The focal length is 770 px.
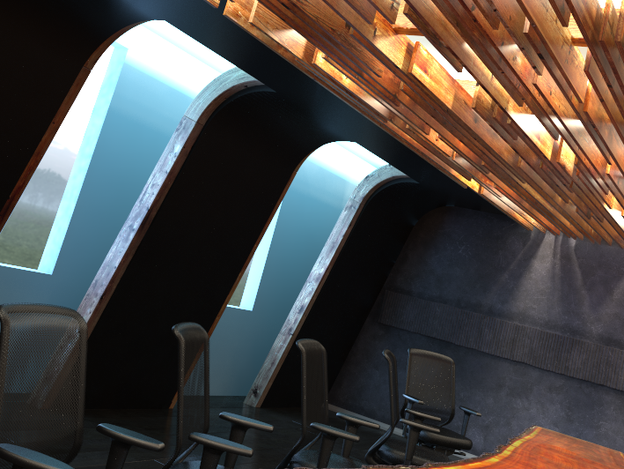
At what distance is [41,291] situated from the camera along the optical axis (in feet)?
23.9

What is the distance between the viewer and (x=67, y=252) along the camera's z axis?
743 cm

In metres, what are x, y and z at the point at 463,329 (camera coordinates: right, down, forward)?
(1.98, 1.22, 10.35)

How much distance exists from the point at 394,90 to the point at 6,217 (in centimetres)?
295

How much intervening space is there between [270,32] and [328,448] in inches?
96.0

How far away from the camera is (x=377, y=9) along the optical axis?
3.65 m

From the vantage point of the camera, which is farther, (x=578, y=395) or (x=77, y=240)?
(x=578, y=395)

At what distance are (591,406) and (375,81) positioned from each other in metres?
6.15

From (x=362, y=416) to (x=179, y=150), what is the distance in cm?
546

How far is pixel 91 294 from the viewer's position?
6.94 metres

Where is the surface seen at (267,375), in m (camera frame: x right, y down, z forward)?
(-0.52, 1.67, 9.78)

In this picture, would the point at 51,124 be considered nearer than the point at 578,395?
Yes

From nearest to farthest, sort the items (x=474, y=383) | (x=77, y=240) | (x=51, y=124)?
(x=51, y=124), (x=77, y=240), (x=474, y=383)

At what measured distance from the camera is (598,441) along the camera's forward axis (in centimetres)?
936

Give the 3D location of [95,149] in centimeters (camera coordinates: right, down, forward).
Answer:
(-206, -81, 741)

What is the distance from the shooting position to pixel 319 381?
5.18m

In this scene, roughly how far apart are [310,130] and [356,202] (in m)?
2.15

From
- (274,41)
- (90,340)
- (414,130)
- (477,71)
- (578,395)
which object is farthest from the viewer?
(578,395)

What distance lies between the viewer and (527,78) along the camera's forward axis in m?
4.21

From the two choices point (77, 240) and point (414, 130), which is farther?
point (77, 240)

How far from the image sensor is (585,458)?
20.6ft

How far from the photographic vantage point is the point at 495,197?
8.52 metres

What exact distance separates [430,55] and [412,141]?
1.96m
